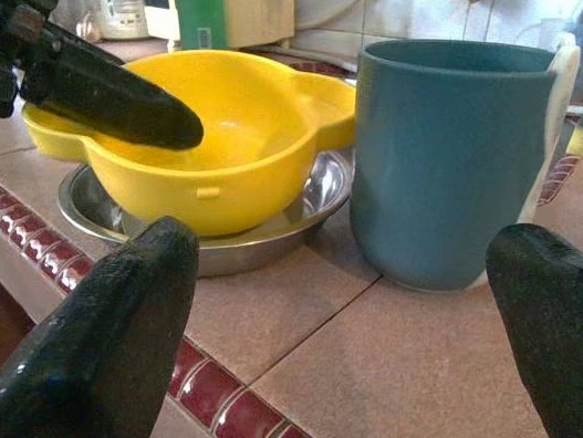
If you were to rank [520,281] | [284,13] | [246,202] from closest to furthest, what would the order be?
1. [520,281]
2. [246,202]
3. [284,13]

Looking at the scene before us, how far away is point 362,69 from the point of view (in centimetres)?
17.1

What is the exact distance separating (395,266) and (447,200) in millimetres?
40

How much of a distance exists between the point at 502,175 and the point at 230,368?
11.9 cm

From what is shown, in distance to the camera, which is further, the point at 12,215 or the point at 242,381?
the point at 12,215

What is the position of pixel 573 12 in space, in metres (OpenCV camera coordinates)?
(0.295, -0.216, 0.454)

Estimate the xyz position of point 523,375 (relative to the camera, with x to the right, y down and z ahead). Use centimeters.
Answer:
(4.5, 3.0, 8.4)

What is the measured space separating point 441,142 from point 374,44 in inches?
2.51

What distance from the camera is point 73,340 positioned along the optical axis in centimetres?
5.7

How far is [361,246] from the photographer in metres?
0.20

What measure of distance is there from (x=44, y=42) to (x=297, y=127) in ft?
0.39

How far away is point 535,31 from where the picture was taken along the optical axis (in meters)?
0.53

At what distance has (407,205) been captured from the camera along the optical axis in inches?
6.64

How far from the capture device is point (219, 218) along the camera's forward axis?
0.586 ft

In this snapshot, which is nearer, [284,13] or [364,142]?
[364,142]

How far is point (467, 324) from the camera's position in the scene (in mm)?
178

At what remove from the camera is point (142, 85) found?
19.7 centimetres

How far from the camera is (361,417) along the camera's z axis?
143 millimetres

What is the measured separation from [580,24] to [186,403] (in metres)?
0.52

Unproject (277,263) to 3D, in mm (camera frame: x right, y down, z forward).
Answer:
(-7, 22, 218)

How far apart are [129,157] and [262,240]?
0.08 metres

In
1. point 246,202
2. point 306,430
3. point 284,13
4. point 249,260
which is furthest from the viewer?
point 284,13
